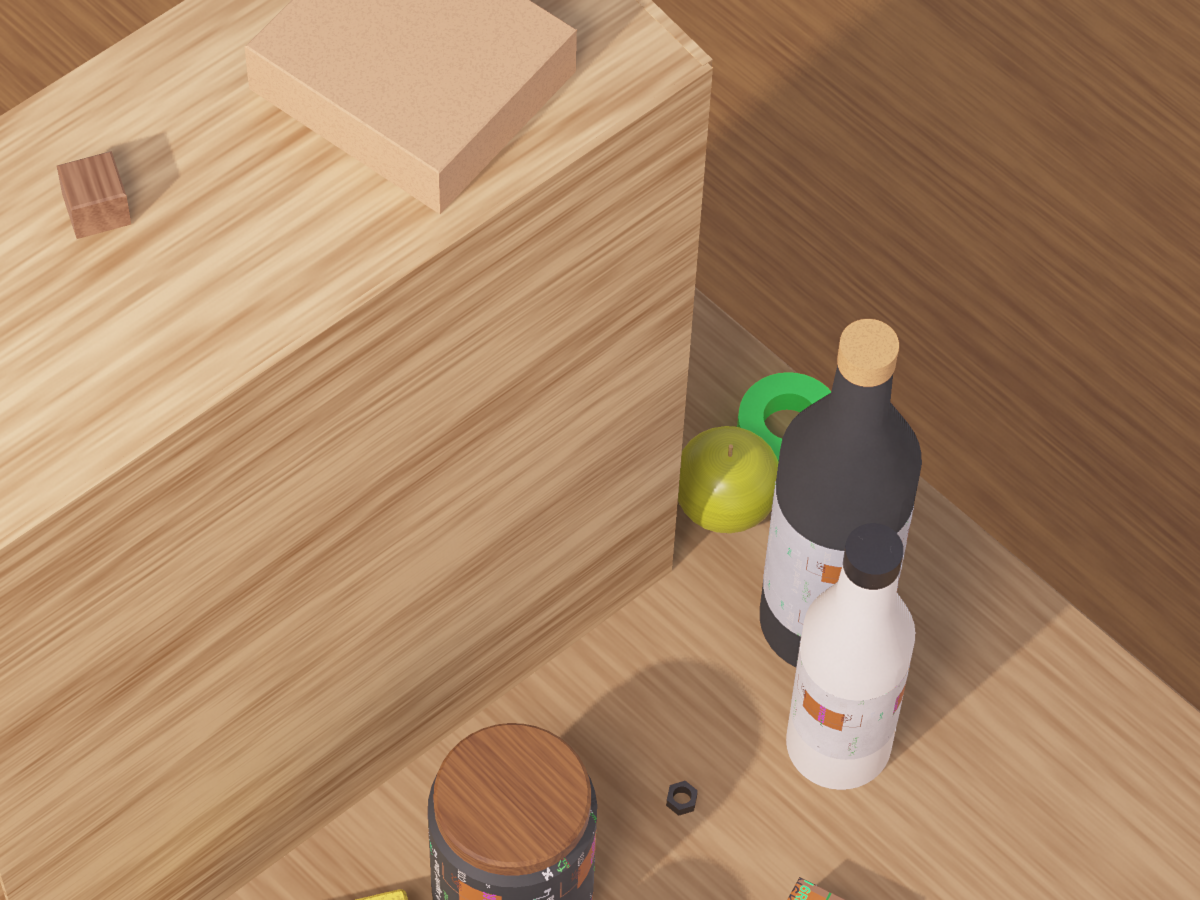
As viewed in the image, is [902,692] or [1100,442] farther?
[1100,442]

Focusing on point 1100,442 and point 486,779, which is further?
point 1100,442

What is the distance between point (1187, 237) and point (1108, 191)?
0.273 ft

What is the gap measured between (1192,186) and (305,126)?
173.7 cm

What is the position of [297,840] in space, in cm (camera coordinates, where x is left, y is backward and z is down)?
(16.8, -198.3, 21.7)

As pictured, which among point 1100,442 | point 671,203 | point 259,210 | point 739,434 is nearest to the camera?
point 259,210

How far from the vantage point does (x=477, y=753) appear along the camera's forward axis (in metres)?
1.875

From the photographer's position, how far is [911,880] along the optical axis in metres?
1.987

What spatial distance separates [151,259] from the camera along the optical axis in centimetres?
159.1

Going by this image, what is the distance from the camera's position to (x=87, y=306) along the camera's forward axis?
157.8 cm

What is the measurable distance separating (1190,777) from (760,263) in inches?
48.16

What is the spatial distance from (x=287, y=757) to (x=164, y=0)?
1551 millimetres

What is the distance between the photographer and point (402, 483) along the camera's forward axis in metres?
1.743

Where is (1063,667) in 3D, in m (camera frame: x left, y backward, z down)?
(-0.267, -2.055, 0.125)

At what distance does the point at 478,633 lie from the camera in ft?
6.387

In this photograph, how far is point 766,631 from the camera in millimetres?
2051

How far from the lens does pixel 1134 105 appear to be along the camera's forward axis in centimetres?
327.2

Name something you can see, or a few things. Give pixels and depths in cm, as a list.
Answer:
- bottle (852,666): 188.7 cm
- nut (681,789): 200.7 cm
